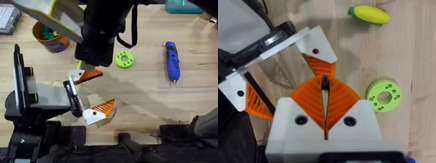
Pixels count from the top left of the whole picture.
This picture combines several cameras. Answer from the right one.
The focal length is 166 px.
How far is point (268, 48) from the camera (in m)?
0.212
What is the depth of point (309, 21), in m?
0.384
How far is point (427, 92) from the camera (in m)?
0.439
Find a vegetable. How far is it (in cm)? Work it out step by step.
Location: (369, 14)
Endpoints: (349, 8), (389, 19)
Apparent span = √((389 − 349)² + (19 − 8)²) = 41 px
Actual span ≈ 9.1 cm
Distance from the camera = focal length × actual span / apparent span = 166 × 9.1 / 41 = 36.8 cm
